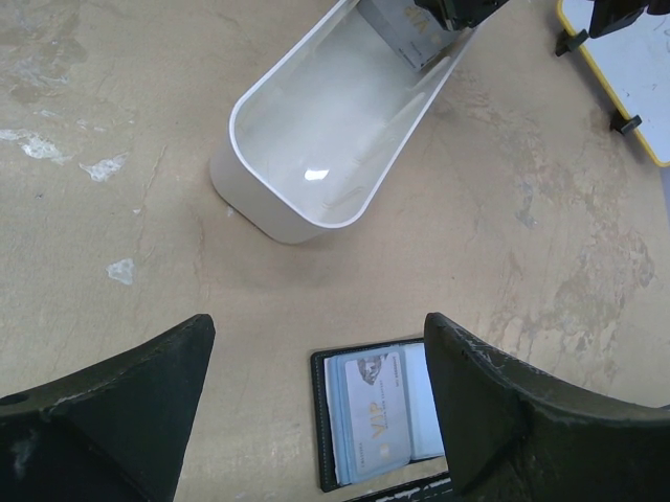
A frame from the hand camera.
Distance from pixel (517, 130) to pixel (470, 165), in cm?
10.5
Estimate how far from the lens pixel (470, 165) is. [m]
0.442
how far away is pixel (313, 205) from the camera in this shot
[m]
0.342
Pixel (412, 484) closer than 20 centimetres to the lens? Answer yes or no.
No.
